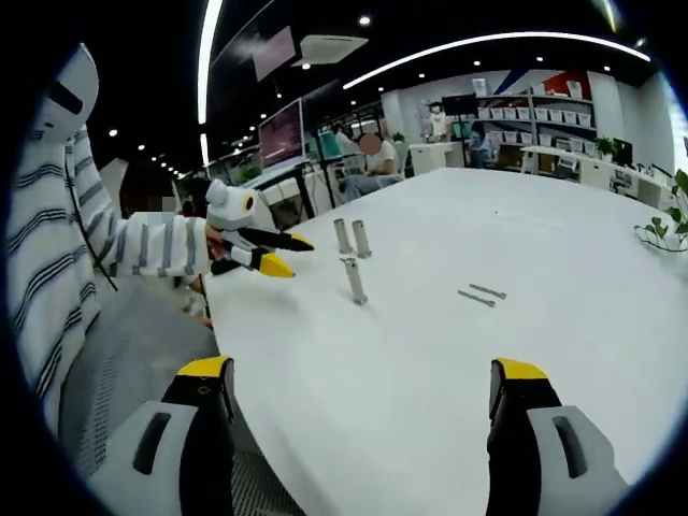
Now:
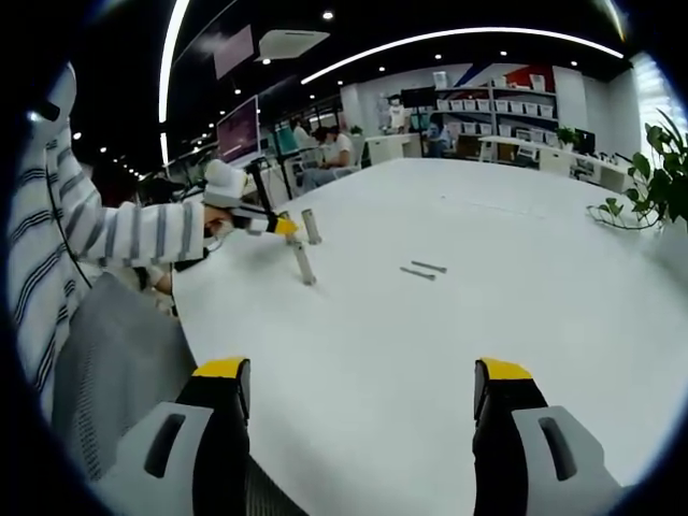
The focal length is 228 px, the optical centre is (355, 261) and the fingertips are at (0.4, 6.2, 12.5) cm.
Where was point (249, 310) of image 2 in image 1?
[293, 326]
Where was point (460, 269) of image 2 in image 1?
[516, 293]
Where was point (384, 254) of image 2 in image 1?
[437, 273]
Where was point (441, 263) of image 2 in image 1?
[499, 288]
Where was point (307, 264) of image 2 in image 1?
[359, 282]
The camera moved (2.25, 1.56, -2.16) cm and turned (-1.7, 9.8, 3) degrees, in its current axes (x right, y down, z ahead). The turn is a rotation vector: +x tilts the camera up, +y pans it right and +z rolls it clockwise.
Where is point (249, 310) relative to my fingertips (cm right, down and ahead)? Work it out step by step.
In image 1: (293, 326)
Lens distortion: small
With the camera's turn undone = (293, 326) rotated by (1.7, -9.8, -3) degrees = (253, 327)
Shift in y = 327 - 310 = 17 px
Pixels from centre = 327 - 261 = 66 px
Depth = (focal length * move down - pixels from centre * move ahead) / shift = (228 * 1.56 - 66 * (-2.16)) / 17 = (355.68 - (-142.56)) / 17 = 498.24 / 17 = 29.3 cm
Right of the camera: about -14.8 cm
Down from the camera: about 6.9 cm
Offset = (right, down, depth) - fingertips = (-14.8, 6.9, 29.3) - (0.4, 6.2, 12.5) = (-15.2, 0.7, 16.8) cm
Would the fingertips close on that exact spot? no
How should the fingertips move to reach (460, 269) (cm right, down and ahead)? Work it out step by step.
In image 1: (516, 293)
Lens distortion: too large to triangulate
Depth: about 28.5 cm
Right of the camera: about 14.2 cm
Down from the camera: about 1.0 cm
Offset = (right, down, depth) - fingertips = (14.2, 1.0, 28.5) - (0.4, 6.2, 12.5) = (13.8, -5.2, 16.0) cm
Would the fingertips close on that exact spot? no
